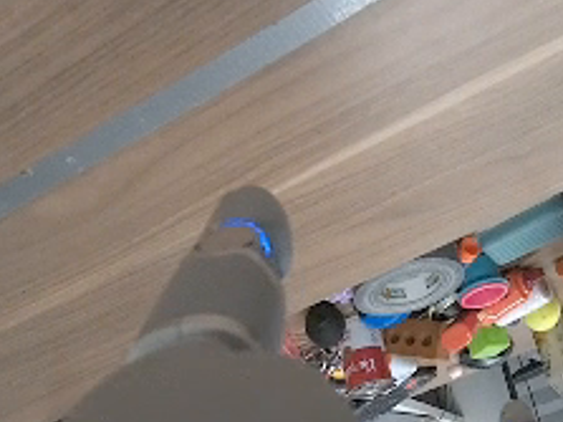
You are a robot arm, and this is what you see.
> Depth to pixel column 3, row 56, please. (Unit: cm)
It's roughly 32.6cm from the lens.
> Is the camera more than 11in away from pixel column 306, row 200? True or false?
True.
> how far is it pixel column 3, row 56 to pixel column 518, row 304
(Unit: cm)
Approximately 65.8cm.
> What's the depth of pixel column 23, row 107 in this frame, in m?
About 0.351m from the camera.
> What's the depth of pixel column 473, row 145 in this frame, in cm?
I'd estimate 41.0cm.
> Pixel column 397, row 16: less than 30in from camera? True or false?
True.
